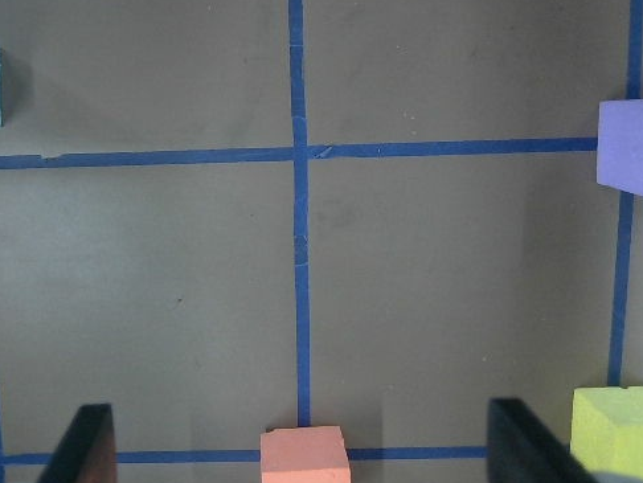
the block seen at (306, 477) left or right of hand	Right
the block seen at (306, 477) along-axis distance ahead of gripper	0.243 metres
